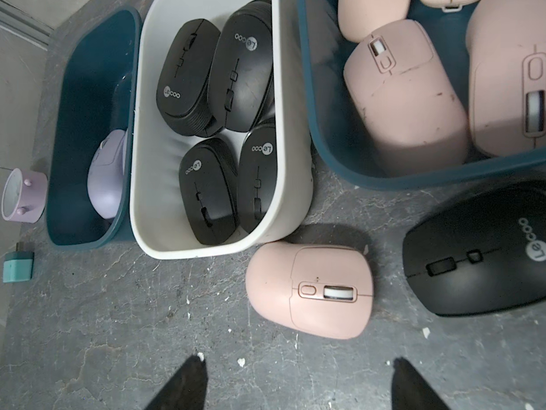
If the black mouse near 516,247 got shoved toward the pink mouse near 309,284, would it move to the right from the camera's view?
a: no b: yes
a
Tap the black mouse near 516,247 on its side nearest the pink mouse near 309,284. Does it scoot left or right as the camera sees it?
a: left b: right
b
